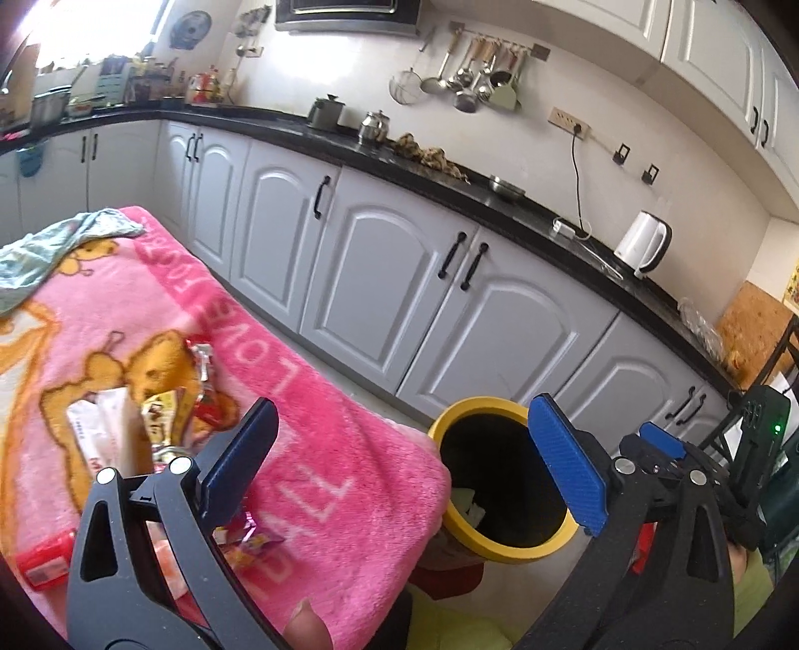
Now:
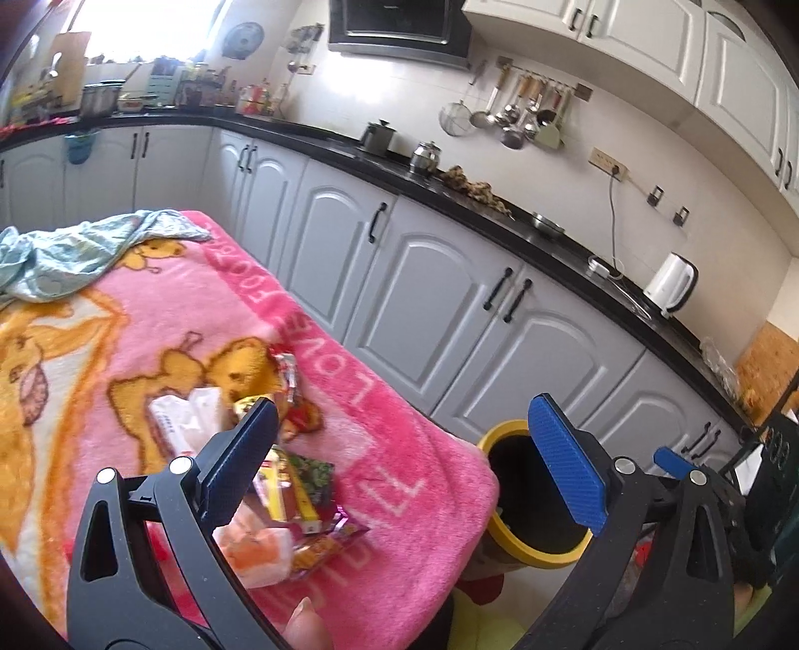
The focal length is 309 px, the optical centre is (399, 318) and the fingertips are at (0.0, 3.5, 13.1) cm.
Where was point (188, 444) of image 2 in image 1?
[96, 450]
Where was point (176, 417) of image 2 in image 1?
[87, 422]
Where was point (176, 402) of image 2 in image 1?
[86, 407]
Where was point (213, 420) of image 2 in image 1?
[120, 423]
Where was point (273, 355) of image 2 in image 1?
[190, 347]
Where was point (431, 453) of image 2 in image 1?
[361, 446]
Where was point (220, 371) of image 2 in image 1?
[139, 369]
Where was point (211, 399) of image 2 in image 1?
[118, 401]
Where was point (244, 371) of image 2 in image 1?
[160, 367]
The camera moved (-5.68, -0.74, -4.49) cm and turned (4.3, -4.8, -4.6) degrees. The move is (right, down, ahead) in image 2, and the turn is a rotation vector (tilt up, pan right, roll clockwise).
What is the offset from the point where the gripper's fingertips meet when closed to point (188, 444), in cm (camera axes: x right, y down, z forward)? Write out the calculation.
Same point in image 1: (96, 450)
Lens distortion: too large to triangulate
Depth by eye ≈ 17.9 cm
Right of the camera ≈ -16.0 cm
Down from the camera ≈ 9.6 cm
Offset = (right, down, depth) − fingertips = (-16.0, 9.6, 17.9) − (0.0, 3.5, 13.1) = (-16.0, 6.1, 4.8) cm
If I closed now, would that point be between the fingertips? no
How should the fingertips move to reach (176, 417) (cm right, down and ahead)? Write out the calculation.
Same point in image 1: (87, 422)
Lens distortion: too large to triangulate
Depth by eye ≈ 18.9 cm
Right of the camera ≈ -17.8 cm
Down from the camera ≈ 7.9 cm
Offset = (right, down, depth) − fingertips = (-17.8, 7.9, 18.9) − (0.0, 3.5, 13.1) = (-17.8, 4.4, 5.8) cm
If I closed now, would that point be between the fingertips? no
